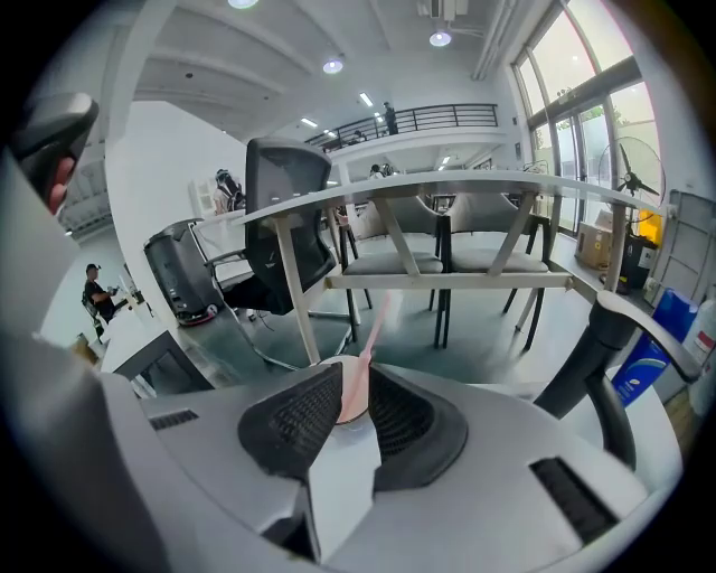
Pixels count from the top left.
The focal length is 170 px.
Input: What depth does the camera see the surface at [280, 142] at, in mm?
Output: 395 mm.
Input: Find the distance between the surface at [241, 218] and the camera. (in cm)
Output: 34.3 cm.
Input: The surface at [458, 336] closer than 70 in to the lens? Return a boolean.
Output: True
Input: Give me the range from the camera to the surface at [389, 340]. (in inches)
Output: 35.1 in.
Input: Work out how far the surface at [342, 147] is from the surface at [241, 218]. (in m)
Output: 5.757 m.
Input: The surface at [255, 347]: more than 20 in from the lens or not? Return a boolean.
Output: True
